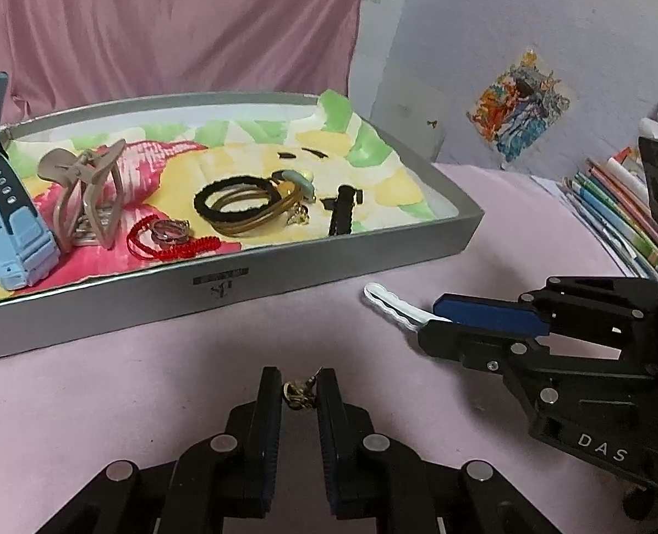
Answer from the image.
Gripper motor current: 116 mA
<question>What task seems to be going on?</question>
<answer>Two grippers seem to be sorting small accessories to or from a tray.</answer>
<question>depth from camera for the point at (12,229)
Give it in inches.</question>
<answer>About 4.0 in</answer>
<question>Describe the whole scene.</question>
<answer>A shallow grey tray with a colourful lining sits on a pink cloth, holding hair accessories, bands and a light blue watch. In front of it, one black gripper holds a small gold-coloured item, while another at the right is at a white hair clip. Behind are a pink curtain, a pale wall with a worn colourful picture, and a stack of books or papers.</answer>
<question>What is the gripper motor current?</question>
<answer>116 mA</answer>
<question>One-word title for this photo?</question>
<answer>Accessories</answer>
